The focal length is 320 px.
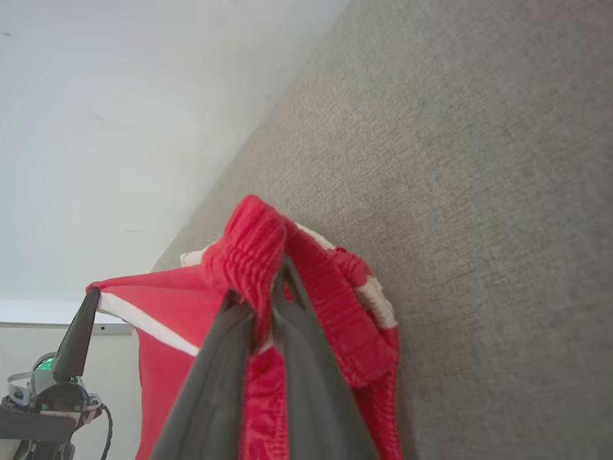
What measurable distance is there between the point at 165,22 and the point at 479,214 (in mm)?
356

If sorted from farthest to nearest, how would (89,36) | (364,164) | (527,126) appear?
1. (89,36)
2. (364,164)
3. (527,126)

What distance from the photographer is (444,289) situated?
10.1cm

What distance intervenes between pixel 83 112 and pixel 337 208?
40.0 centimetres

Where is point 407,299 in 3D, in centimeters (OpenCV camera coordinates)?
(3.3, 2.3, 10.8)

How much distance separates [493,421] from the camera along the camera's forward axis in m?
0.085

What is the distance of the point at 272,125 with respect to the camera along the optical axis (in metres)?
0.212

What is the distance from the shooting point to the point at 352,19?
16.9 cm

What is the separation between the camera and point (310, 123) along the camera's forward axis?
0.569ft

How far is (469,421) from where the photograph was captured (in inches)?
3.50

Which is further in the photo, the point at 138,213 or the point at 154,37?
the point at 138,213

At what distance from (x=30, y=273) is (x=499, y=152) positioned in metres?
0.881

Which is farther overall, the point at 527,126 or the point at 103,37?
the point at 103,37

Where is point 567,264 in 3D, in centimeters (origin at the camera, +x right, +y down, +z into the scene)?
(6.5, 0.9, 8.2)

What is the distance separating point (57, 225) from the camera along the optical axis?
536 mm

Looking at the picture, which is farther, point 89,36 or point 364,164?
point 89,36

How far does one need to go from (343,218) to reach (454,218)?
0.045 metres

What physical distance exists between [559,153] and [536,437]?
0.072 m

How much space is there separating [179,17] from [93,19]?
8.5 cm

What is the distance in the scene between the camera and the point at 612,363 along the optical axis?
7.3 centimetres

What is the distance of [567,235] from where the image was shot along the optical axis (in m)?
0.084

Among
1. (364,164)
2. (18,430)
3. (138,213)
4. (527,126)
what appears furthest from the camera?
(138,213)

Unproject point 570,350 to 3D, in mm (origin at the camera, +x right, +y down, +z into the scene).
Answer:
(63, 29, 78)
